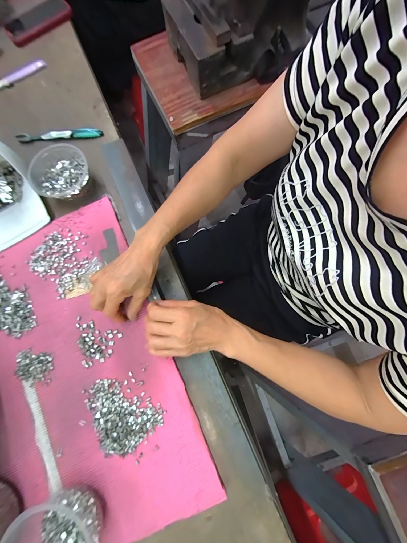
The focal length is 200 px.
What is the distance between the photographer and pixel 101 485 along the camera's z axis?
0.965ft

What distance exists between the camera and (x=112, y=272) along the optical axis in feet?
0.926

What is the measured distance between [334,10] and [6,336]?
600mm

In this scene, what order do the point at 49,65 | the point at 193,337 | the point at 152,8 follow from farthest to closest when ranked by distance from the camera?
the point at 152,8 > the point at 49,65 > the point at 193,337

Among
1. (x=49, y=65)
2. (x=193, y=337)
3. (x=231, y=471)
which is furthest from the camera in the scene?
(x=49, y=65)

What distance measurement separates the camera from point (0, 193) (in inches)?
15.27

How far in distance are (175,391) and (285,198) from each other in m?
0.331

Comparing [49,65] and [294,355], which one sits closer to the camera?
[294,355]

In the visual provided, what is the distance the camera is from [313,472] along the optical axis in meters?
0.715

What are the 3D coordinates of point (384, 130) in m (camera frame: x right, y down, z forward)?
(0.146, -0.114, 0.161)

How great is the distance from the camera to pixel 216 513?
28.9cm

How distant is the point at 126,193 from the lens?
0.396 meters

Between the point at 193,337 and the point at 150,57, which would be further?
the point at 150,57

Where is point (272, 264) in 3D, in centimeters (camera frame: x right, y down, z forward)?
(14.2, -1.3, 41.1)

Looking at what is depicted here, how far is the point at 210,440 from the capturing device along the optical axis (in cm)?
30.8

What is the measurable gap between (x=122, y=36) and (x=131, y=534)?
1.409 metres

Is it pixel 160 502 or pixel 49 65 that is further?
pixel 49 65

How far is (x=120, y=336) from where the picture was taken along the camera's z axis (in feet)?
1.100

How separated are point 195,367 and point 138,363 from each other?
92 millimetres

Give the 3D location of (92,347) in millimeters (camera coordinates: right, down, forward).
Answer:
(-184, 126, 330)

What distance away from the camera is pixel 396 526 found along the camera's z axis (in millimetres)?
306

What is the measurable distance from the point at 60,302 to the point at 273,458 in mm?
1063

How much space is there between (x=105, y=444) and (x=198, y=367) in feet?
0.572
